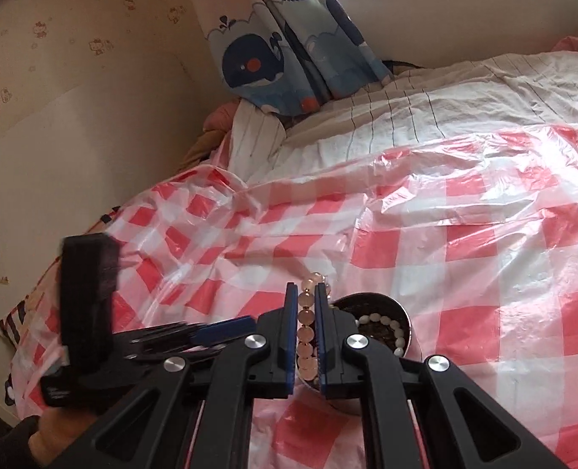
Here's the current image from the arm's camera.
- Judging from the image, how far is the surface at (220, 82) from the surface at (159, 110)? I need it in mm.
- Roughly 304 millimetres.
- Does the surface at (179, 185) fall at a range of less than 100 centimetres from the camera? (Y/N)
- Y
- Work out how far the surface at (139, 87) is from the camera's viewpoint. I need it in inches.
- About 33.3 inches from the camera.
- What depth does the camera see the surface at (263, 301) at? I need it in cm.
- I'd say 30.0 centimetres.
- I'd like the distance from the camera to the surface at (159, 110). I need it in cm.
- Roughly 93.4 centimetres.
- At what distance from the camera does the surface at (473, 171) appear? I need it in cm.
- The camera is 29.5 centimetres from the surface at (473, 171).
